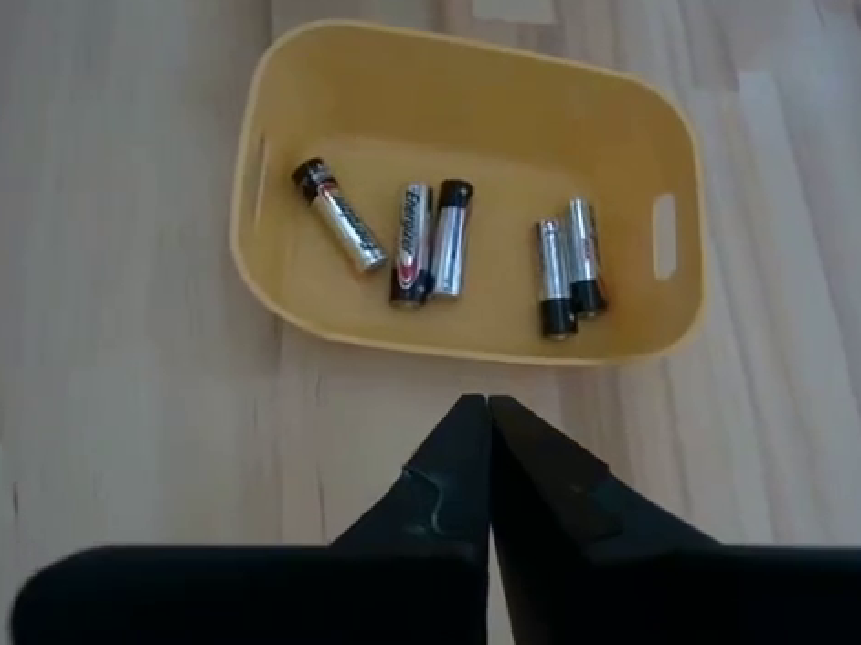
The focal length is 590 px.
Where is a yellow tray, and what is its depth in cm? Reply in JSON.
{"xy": [300, 298], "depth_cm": 22.9}
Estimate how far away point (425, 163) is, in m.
0.252
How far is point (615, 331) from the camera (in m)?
0.237
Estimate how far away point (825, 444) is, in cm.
26.1
